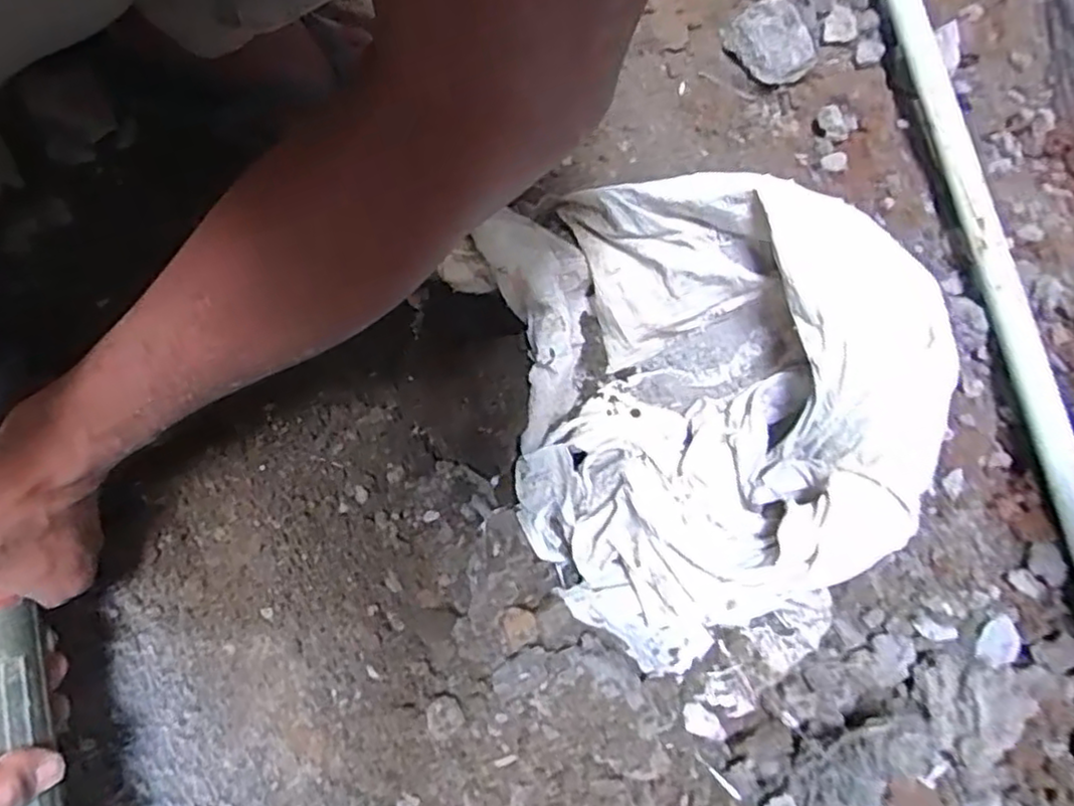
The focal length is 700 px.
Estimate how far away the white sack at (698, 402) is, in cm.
40.0
